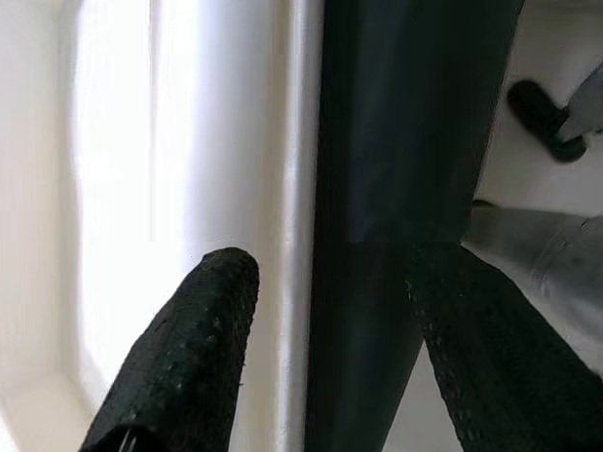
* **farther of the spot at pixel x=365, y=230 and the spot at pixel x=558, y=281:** spot at pixel x=558, y=281
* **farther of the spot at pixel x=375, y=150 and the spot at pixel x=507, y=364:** spot at pixel x=375, y=150
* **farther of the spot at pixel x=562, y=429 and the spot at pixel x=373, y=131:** spot at pixel x=373, y=131
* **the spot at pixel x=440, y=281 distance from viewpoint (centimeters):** 8
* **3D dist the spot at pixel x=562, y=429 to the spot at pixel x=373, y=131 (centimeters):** 9
